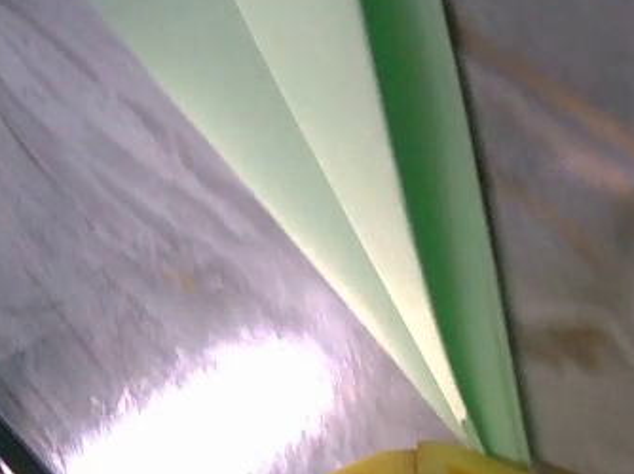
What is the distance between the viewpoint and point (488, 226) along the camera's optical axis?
0.075 metres

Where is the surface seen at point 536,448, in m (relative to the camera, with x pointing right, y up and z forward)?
(0.025, -0.025, 0.084)

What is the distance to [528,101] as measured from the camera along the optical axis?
0.212 feet

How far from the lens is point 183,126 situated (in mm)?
116

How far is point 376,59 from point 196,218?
0.193 feet

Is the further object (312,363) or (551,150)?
(312,363)

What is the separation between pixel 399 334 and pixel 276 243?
25 millimetres

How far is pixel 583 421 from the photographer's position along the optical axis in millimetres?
77

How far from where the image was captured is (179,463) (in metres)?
0.192

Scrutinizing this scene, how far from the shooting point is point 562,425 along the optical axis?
79mm

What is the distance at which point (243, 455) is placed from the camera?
0.157 metres

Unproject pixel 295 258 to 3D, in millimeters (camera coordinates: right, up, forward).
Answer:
(-3, -3, 108)

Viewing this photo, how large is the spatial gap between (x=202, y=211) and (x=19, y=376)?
21.1 centimetres

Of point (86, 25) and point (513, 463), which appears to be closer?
point (513, 463)

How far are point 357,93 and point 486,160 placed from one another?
0.056ft

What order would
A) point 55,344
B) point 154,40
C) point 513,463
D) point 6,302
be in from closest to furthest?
point 513,463 < point 154,40 < point 55,344 < point 6,302

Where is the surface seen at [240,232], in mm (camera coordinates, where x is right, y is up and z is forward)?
(-12, 1, 116)

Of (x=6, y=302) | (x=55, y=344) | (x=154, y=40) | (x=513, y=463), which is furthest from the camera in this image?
(x=6, y=302)

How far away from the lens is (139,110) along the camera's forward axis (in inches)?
4.92

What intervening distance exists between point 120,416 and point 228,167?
0.127 m

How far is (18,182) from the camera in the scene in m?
0.194

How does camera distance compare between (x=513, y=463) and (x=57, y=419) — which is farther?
(x=57, y=419)

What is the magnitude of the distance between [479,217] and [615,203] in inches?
0.62
